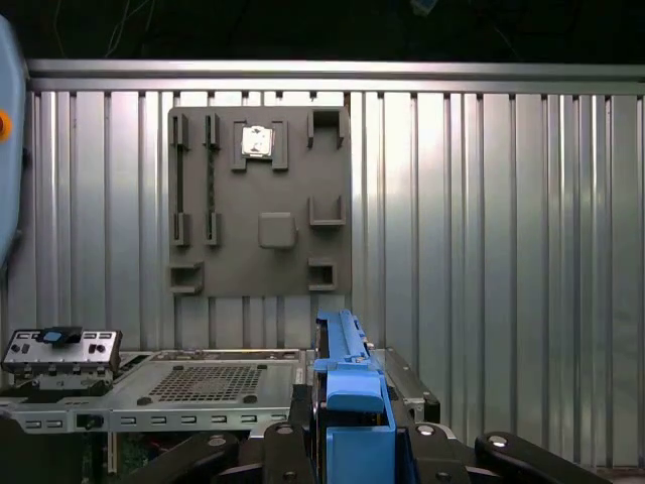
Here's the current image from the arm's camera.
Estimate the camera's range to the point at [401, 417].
12.3 centimeters
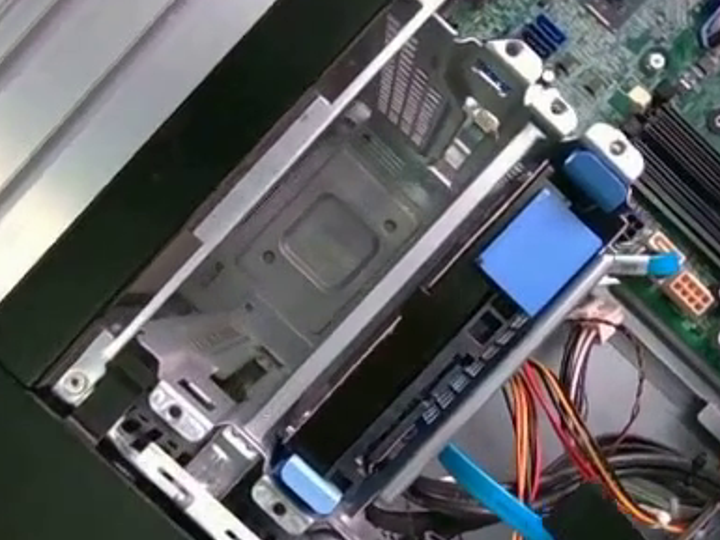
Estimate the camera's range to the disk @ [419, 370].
19.2 centimeters
